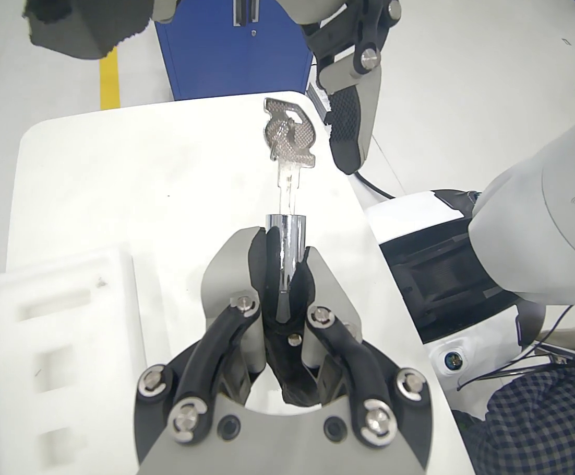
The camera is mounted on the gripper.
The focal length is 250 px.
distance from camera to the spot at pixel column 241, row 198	18 in
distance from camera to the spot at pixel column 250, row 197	18 in
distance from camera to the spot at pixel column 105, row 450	10 in
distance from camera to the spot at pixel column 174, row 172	18 in
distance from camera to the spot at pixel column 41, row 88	50 in
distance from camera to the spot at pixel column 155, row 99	52 in
